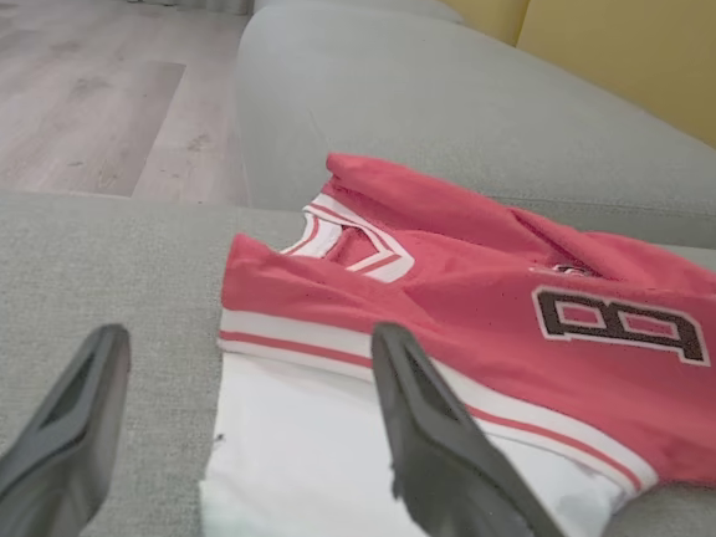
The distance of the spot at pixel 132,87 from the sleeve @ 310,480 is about 189.2cm.
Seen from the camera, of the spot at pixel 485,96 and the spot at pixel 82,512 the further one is the spot at pixel 485,96.
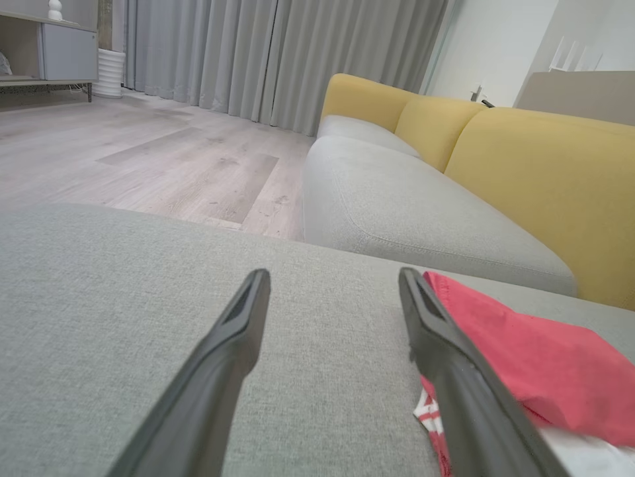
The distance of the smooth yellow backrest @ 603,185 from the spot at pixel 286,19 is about 327.4cm.
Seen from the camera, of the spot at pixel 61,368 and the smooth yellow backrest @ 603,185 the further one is the smooth yellow backrest @ 603,185.
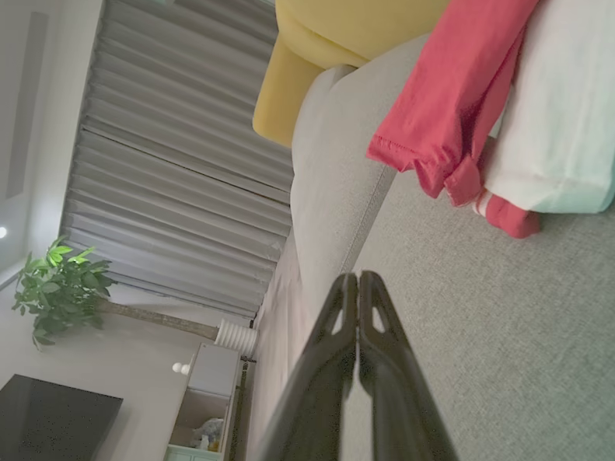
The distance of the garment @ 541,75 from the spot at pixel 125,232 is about 424.4cm.
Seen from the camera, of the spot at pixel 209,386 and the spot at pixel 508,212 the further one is the spot at pixel 209,386.
